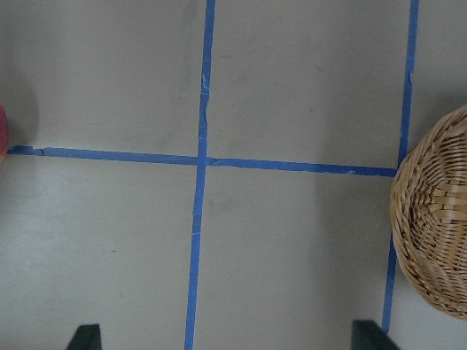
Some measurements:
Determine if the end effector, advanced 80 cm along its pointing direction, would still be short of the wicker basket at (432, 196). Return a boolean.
False
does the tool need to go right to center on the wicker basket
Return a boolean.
True
